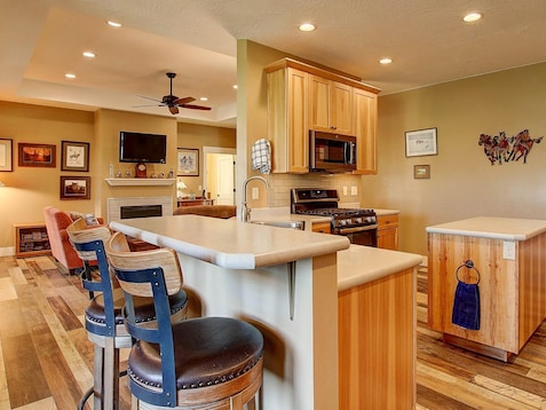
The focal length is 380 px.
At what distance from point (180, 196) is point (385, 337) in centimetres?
768

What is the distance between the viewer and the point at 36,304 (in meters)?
3.93

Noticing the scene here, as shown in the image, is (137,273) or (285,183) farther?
(285,183)

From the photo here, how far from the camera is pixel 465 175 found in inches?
188

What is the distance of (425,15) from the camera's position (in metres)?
3.05

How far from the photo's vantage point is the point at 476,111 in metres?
4.63

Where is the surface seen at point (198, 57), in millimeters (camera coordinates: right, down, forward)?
(-940, -1873, 4840)

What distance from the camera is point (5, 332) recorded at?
3.19 m

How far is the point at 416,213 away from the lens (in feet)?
17.2

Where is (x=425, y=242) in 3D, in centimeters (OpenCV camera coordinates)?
(213, 52, 514)

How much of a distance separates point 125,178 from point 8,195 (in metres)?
1.87

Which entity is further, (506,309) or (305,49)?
(305,49)

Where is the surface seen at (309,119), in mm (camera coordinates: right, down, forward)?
(383, -881, 3864)

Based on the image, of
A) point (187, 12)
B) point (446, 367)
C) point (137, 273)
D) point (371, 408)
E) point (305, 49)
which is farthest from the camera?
point (305, 49)

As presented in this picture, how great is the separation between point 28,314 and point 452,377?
3.66 metres

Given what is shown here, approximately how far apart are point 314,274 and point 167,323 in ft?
1.45

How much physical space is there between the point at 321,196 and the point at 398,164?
175 cm

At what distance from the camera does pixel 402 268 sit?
152 centimetres

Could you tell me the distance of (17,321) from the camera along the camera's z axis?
345cm

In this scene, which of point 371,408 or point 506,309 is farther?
point 506,309

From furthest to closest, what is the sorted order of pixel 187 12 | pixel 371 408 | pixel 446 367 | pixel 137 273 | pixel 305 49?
pixel 305 49 → pixel 187 12 → pixel 446 367 → pixel 371 408 → pixel 137 273

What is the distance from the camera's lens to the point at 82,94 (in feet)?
21.6

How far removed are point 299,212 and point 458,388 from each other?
2258mm
